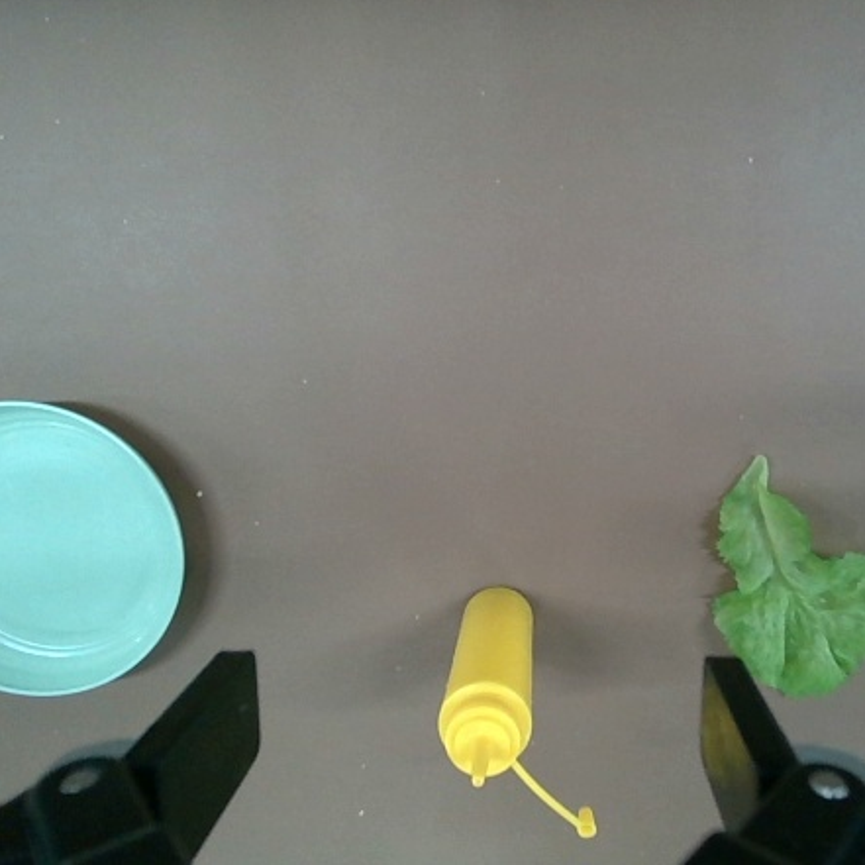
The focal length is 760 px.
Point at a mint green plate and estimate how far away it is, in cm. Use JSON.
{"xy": [42, 526], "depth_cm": 50.5}
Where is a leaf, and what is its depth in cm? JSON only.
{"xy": [809, 614], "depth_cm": 51.0}
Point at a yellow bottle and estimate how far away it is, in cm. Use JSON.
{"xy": [485, 712], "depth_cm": 37.0}
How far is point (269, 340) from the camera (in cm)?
49.1
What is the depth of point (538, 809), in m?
0.540
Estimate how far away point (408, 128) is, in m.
0.470
